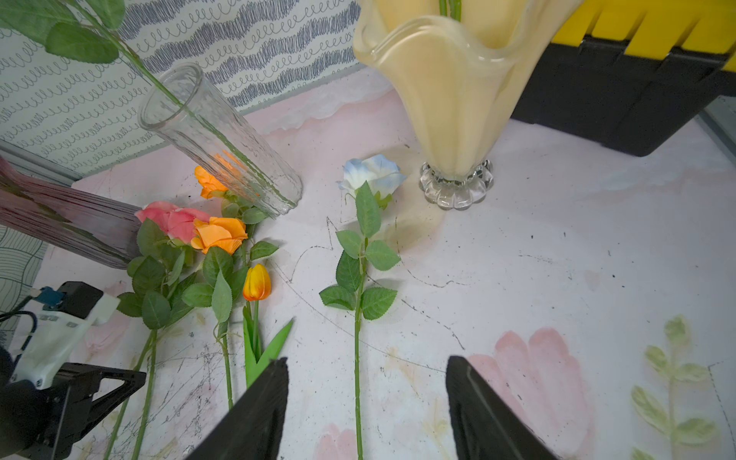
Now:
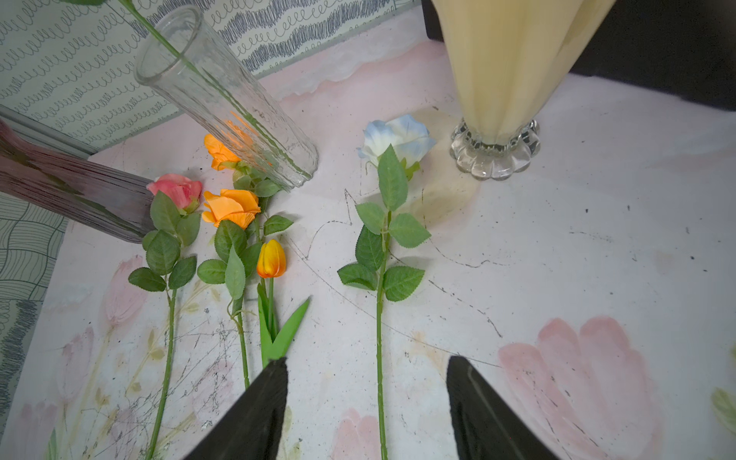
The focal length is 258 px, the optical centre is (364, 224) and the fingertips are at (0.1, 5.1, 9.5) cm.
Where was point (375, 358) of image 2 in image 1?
[353, 374]
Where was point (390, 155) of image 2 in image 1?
[366, 189]
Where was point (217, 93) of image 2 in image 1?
[212, 135]
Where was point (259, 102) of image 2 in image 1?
[249, 141]
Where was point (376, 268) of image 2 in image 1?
[354, 290]
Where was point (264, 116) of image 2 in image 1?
[253, 152]
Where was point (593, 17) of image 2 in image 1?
[517, 83]
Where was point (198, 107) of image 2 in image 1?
[194, 147]
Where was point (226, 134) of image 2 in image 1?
[218, 169]
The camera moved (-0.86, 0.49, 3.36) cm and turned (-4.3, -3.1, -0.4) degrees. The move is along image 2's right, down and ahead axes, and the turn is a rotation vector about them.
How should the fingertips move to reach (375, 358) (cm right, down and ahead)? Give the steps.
Same point in image 1: (353, 374)
Lens distortion: small
Corrected for the turn = (353, 374) rotated by (4.3, 3.1, 0.4) degrees = (366, 349)
Disparity in x = 366 - 375 = -9 px, too small to triangulate
Estimated depth ≈ 27.4 cm
Right of the camera ≈ 1.1 cm
Down from the camera ≈ 13.2 cm
From the fingertips = (right, down, depth) - fingertips = (1.1, 13.2, 27.4) - (0.1, 5.1, 9.5) = (1.0, 8.1, 17.9) cm
Is that point where the fingertips would close? no
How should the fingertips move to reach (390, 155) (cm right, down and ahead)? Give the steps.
Same point in image 1: (366, 189)
Lens distortion: small, but non-square pixels can throw off triangulation
Estimated depth ≈ 25.0 cm
Right of the camera ≈ 2.6 cm
Down from the camera ≈ -6.3 cm
From the fingertips = (right, down, depth) - fingertips = (2.6, -6.3, 25.0) - (0.1, 5.1, 9.5) = (2.5, -11.4, 15.5) cm
Is that point where the fingertips would close? no
